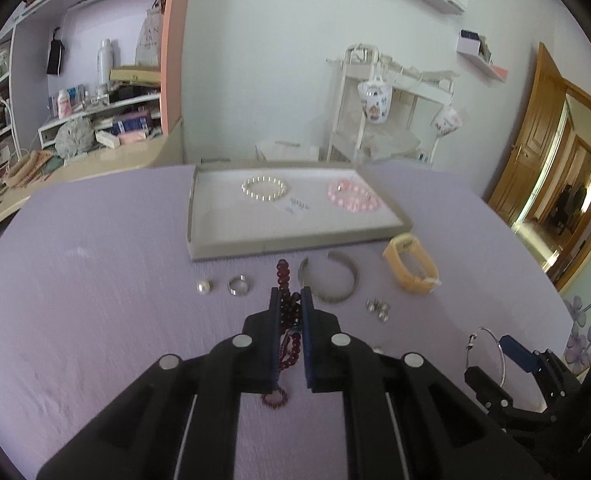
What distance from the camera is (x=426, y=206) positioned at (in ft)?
1.396

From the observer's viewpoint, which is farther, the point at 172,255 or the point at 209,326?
the point at 172,255

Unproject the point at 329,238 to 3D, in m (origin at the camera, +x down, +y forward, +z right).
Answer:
(-0.002, 0.279, 0.040)

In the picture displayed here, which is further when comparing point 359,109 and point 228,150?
point 228,150

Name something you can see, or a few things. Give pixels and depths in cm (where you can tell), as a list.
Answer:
- shallow tray [292,247]: 27.2 cm
- pink bead bracelet [354,195]
- white pearl bracelet [264,188]

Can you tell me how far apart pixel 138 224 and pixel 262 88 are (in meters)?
0.720

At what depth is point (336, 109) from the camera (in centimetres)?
80.4

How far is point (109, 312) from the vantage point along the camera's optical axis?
175 mm

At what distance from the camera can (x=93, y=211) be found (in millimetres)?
274

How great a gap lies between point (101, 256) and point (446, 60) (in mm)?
1471

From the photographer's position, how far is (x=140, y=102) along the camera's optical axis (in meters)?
0.515

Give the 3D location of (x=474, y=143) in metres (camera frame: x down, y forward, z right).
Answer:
(-0.649, 1.182, 1.224)

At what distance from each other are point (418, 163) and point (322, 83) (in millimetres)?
481

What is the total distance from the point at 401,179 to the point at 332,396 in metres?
0.476

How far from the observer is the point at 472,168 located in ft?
4.394

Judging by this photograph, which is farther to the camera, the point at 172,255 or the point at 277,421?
the point at 172,255

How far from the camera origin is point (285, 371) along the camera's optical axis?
17.5cm

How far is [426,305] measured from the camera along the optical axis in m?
0.244
